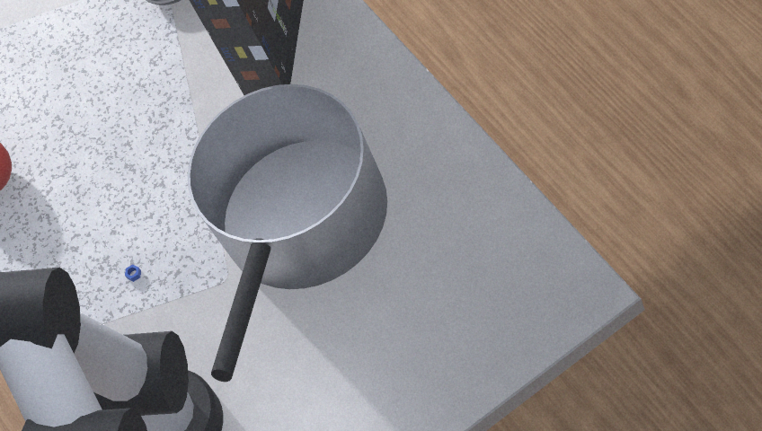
range to pixel <704, 400> (m) ... 2.81
lens-to-pot near <283, 191> distance (m) ... 2.33
front-most of pixel <754, 189>, pixel <296, 170> ... pixel <296, 170>
